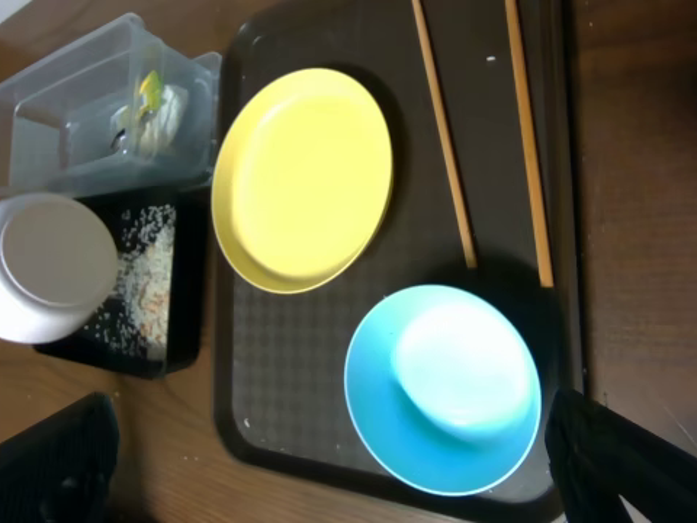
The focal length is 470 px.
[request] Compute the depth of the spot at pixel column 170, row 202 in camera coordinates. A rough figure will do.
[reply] 18 inches
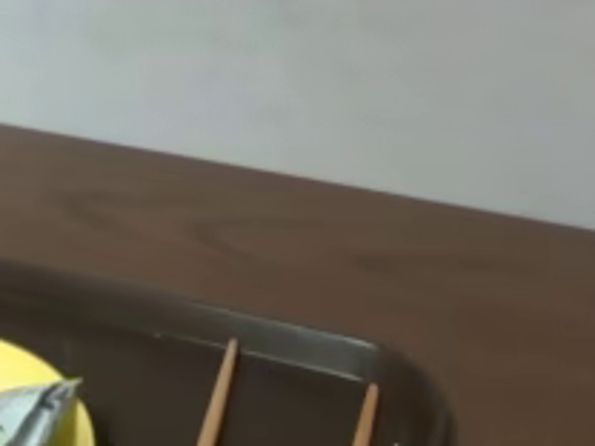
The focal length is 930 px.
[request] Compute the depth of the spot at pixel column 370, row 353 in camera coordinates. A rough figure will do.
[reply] 17 inches
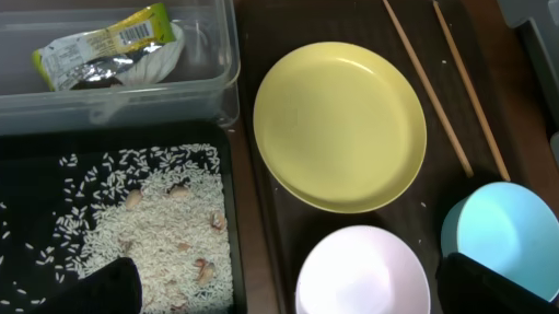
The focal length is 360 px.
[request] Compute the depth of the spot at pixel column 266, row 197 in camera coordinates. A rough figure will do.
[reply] 14 inches
